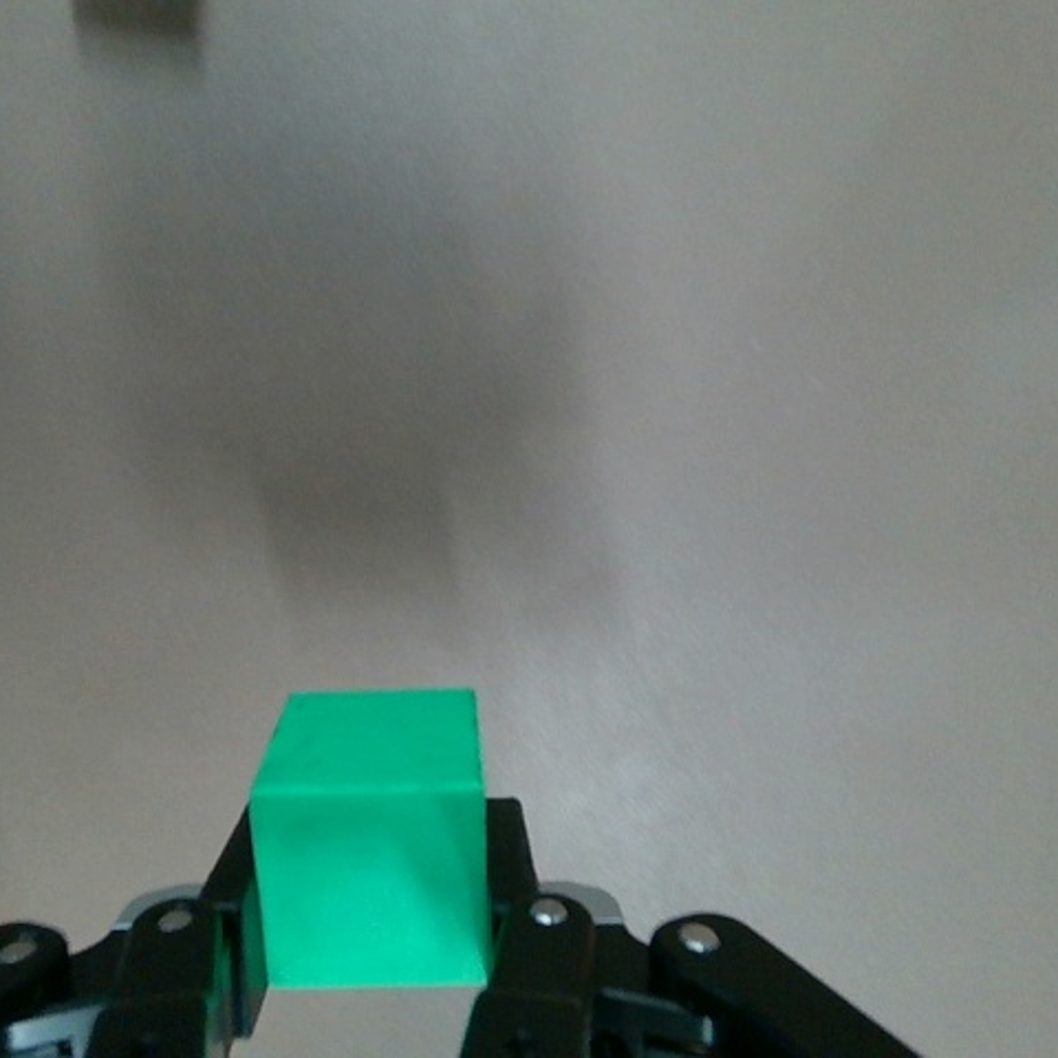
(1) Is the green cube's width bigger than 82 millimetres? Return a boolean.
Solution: false
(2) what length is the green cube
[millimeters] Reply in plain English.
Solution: The actual length of the green cube is close to 48 millimetres.
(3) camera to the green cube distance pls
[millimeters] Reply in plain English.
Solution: Seen from the camera, the green cube lies at a depth of 124 millimetres.
